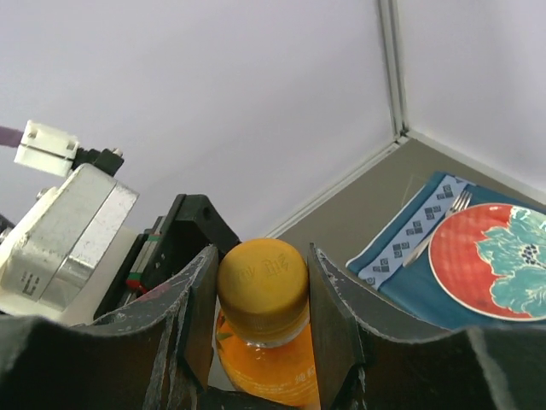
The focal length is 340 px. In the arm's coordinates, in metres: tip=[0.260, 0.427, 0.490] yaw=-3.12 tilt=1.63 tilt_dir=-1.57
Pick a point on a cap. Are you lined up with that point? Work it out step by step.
Cap: at (262, 285)
Where the gripper would land if it went straight down: (264, 253)
Gap right in the picture ≈ 0.003 m
Gap up in the picture ≈ -0.021 m
Picture right, in the arm's axes = (cos(yaw), sin(yaw)) = (cos(-3.12), sin(-3.12)) = (-1.000, -0.022)
Picture up, in the arm's axes = (-sin(yaw), cos(yaw)) = (0.022, -1.000)
Move = gap right · picture right + gap up · picture up = 0.003 · (-1.000, -0.022) + (-0.021) · (0.022, -1.000) = (-0.003, 0.021) m
New position = tip + move = (0.260, 0.427) + (-0.003, 0.021) = (0.257, 0.448) m
Length of the move = √((-0.003)² + 0.021²) = 0.021 m
Lined up (within 0.02 m)? 0.021 ≥ 0.02, so no
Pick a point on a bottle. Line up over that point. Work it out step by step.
Bottle: at (264, 345)
Where the gripper would land if it went straight down: (264, 253)
Gap right in the picture ≈ -0.006 m
Gap up in the picture ≈ -0.034 m
Picture right, in the arm's axes = (cos(yaw), sin(yaw)) = (cos(-3.12), sin(-3.12)) = (-1.000, -0.022)
Picture up, in the arm's axes = (-sin(yaw), cos(yaw)) = (0.022, -1.000)
Move = gap right · picture right + gap up · picture up = -0.006 · (-1.000, -0.022) + (-0.034) · (0.022, -1.000) = (0.005, 0.034) m
New position = tip + move = (0.260, 0.427) + (0.005, 0.034) = (0.265, 0.461) m
Length of the move = √(0.005² + 0.034²) = 0.034 m
Already lined up (within 0.02 m)? 0.034 ≥ 0.02, so no
